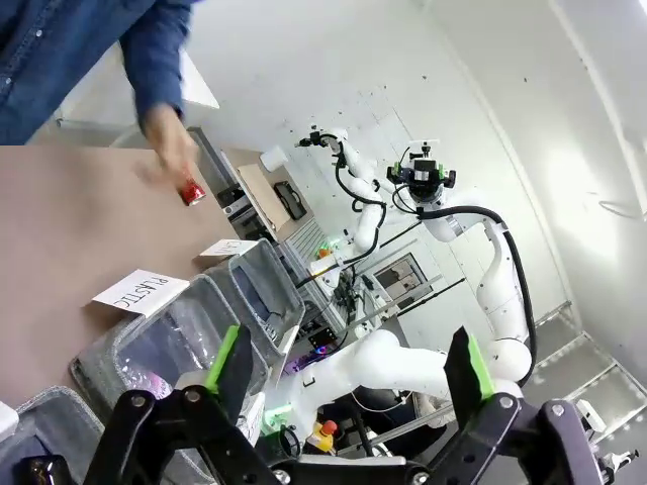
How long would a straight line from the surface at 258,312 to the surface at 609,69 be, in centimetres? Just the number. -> 193.5
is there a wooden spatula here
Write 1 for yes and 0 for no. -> 0
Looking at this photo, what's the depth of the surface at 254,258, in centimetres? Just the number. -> 94.7
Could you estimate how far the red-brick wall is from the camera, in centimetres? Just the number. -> not visible
